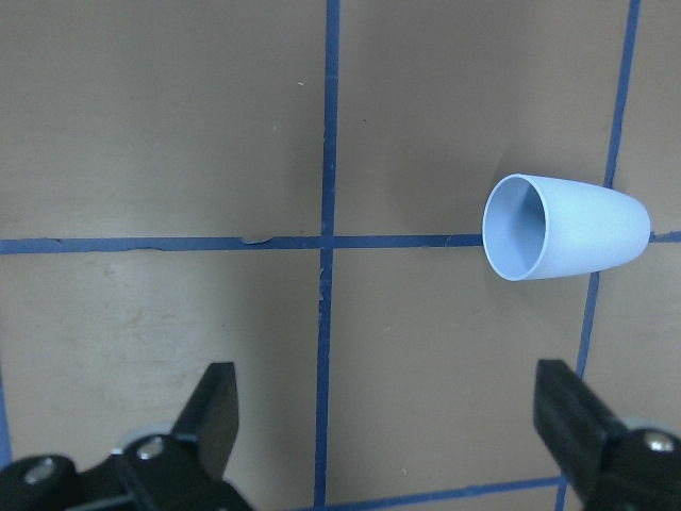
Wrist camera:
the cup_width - 6.9 centimeters
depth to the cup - 33.4 centimeters
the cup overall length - 12.4 centimeters
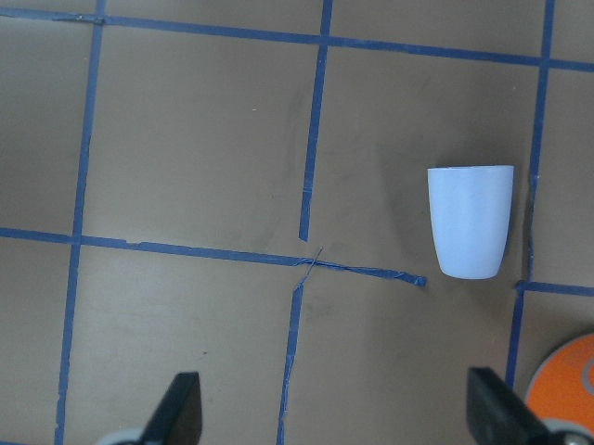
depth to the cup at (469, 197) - 39.4 centimeters
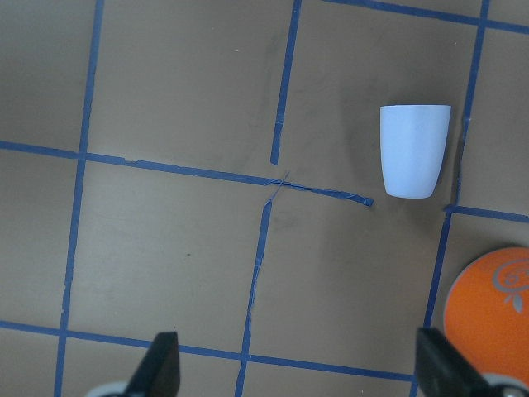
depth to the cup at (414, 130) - 42.9 centimeters
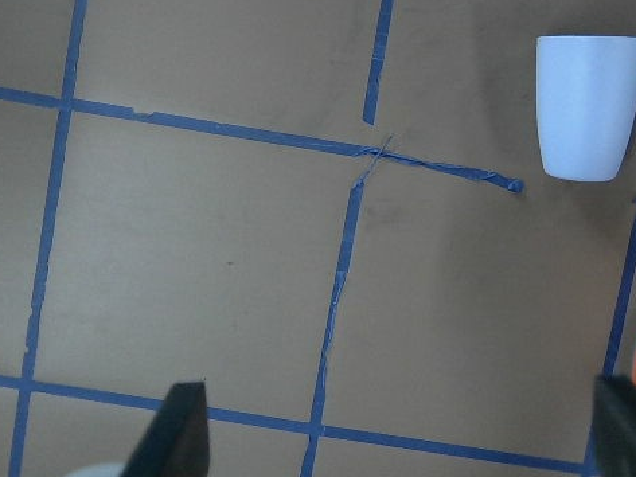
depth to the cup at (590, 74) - 44.6 centimeters
